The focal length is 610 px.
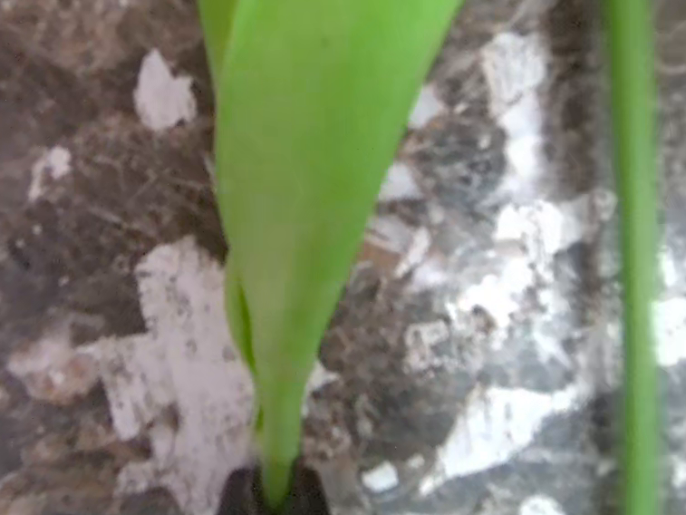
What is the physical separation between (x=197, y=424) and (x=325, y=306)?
0.03 m

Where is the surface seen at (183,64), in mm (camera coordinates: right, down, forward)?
(-21, -23, 75)

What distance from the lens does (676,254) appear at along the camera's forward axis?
0.302 feet

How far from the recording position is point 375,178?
0.245 feet

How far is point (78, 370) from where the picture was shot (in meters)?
0.09

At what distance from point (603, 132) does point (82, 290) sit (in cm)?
7.5

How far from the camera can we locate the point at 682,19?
0.08 metres

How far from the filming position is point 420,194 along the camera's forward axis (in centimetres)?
8.5

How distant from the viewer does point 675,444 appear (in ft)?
0.34

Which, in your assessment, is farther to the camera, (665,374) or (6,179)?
(665,374)

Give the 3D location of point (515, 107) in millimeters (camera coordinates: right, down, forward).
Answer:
(22, -19, 81)

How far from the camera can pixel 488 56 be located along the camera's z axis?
78 mm

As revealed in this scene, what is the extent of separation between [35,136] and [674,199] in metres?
0.09

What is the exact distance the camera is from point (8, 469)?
9.7 centimetres

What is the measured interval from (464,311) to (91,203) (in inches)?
2.16

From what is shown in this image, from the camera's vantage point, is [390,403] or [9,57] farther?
[390,403]

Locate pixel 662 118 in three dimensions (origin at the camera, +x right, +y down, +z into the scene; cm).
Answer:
(4.1, -1.8, 8.4)

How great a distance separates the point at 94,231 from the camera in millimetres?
82

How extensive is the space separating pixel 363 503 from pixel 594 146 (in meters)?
0.06

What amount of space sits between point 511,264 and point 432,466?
3.3 cm
